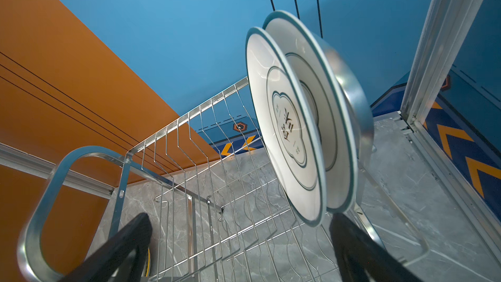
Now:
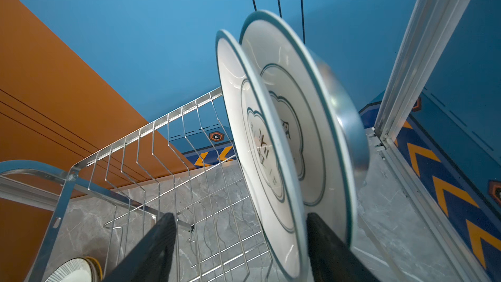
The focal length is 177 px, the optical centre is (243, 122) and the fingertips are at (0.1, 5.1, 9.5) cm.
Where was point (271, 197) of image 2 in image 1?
[293, 166]
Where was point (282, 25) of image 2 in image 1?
[296, 22]
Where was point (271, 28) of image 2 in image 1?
[287, 24]
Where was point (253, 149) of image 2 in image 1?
[277, 130]
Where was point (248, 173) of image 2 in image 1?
[271, 151]
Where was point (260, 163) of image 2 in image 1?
[284, 138]
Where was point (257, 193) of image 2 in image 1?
[280, 166]
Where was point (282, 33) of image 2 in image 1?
[296, 28]
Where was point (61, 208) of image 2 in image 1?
[122, 185]
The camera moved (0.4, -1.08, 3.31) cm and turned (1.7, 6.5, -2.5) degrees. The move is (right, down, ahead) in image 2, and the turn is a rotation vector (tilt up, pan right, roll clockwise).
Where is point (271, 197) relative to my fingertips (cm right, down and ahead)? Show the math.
Same point in image 1: (293, 166)
Lens distortion: small, but non-square pixels can throw off triangulation
Estimated depth: about 14.9 cm
Right of the camera: about 2.3 cm
Down from the camera: about 5.9 cm
Offset = (right, down, depth) - fingertips = (2.3, 5.9, 14.9) - (0.1, 5.1, 9.5) = (2.2, 0.8, 5.4) cm
Would the fingertips close on that exact spot? no
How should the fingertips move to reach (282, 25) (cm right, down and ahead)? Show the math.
Same point in image 1: (296, 22)
Lens distortion: small
Corrected for the turn = (296, 22) rotated by (-1.7, -6.5, 2.5) degrees = (278, 33)
Parallax in y = 33 - 25 = 8 px, too small to triangulate
Estimated depth: about 9.4 cm
Right of the camera: about 2.1 cm
Down from the camera: about -4.8 cm
Offset = (right, down, depth) - fingertips = (2.1, -4.8, 9.4) - (0.1, 5.1, 9.5) = (2.0, -9.9, -0.1) cm
Would the fingertips close on that exact spot? no
